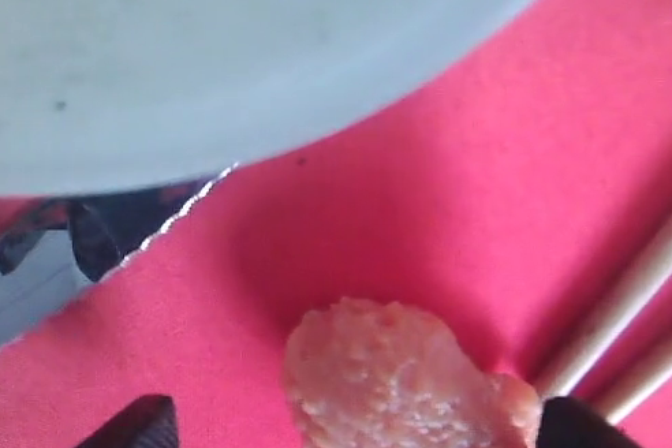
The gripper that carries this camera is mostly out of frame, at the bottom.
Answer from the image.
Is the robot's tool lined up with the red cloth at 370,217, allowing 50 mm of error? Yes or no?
yes

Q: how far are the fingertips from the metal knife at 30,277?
The gap is 65 mm.

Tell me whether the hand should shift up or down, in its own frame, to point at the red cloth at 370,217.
It's up.

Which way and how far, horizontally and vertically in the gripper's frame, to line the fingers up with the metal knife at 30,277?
Shift 57 mm left and 29 mm up.

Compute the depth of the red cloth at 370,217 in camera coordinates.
Estimated at 123 mm.

